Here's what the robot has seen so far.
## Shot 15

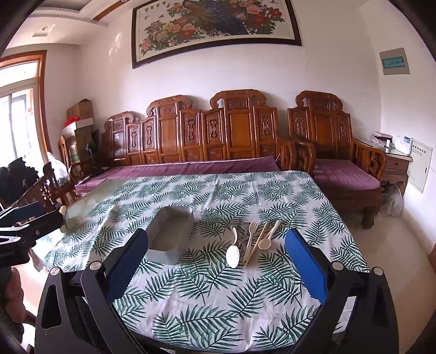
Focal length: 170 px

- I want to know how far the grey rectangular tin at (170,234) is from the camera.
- 0.51 metres
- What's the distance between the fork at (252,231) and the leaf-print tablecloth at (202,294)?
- 0.25 metres
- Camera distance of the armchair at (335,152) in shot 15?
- 1.29 metres
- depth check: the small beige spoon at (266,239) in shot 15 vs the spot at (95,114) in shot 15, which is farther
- the spot at (95,114) in shot 15
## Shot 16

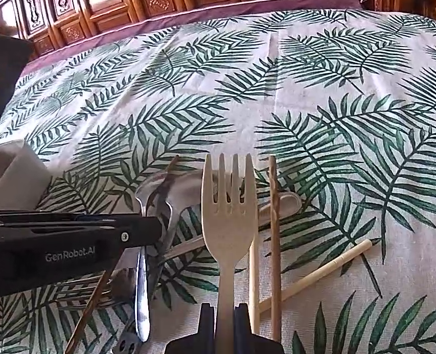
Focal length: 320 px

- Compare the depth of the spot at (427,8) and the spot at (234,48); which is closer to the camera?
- the spot at (234,48)
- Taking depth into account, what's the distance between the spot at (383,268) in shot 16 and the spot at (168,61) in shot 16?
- 0.40 metres
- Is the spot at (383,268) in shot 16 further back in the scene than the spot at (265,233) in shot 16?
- no
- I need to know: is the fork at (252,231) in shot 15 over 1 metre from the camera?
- no
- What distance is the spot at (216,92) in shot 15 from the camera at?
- 1.43 metres
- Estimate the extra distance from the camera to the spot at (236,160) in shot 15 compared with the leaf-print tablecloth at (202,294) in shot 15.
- 1.15 metres
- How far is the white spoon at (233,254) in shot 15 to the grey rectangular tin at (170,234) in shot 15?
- 0.23 metres
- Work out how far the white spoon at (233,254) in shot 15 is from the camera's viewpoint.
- 0.37 metres
